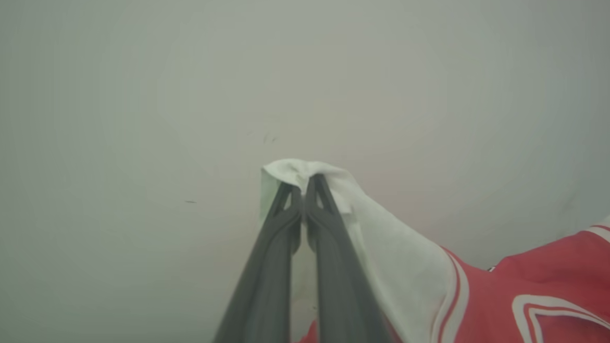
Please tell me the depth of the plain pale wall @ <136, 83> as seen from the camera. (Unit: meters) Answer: ~0.320 meters
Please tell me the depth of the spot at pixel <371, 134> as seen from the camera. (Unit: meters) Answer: ~0.398 meters
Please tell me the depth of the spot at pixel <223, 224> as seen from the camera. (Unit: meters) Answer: ~0.395 meters
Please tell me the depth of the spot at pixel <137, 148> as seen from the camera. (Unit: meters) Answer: ~0.343 meters
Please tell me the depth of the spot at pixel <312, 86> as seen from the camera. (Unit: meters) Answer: ~0.362 meters
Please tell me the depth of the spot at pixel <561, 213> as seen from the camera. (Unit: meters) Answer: ~0.539 meters
